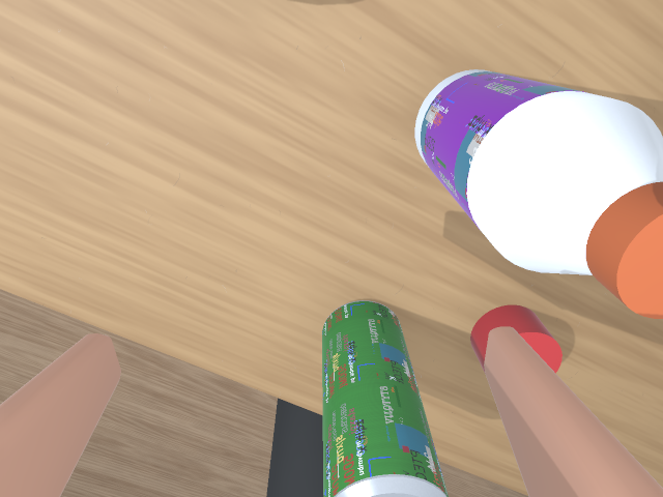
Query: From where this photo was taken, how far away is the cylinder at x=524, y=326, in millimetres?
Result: That's 273 mm.
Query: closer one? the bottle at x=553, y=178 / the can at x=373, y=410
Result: Looks like the bottle.
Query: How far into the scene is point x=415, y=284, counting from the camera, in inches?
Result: Close to 11.2 in.
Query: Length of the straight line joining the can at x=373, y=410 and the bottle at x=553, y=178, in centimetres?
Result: I get 13.0 cm.
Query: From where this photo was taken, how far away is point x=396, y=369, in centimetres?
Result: The depth is 23.1 cm.
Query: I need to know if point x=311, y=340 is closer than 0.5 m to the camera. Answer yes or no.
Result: yes
